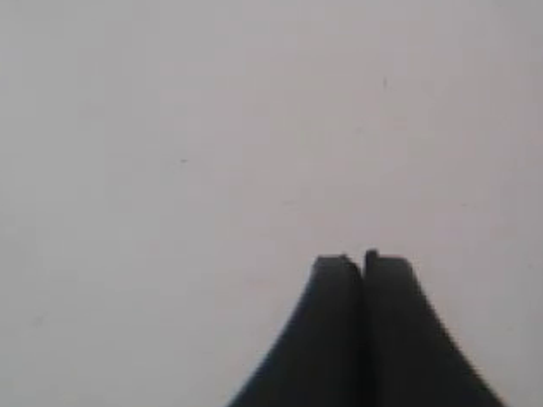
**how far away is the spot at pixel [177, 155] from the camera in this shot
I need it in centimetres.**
33.5 centimetres

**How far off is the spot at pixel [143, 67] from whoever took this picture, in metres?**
0.377 metres

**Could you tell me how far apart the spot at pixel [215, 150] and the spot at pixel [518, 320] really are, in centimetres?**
13.5 centimetres

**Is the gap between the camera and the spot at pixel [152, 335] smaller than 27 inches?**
yes

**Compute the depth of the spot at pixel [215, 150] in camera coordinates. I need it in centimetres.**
33.3 centimetres

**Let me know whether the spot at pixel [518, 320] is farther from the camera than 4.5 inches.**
yes

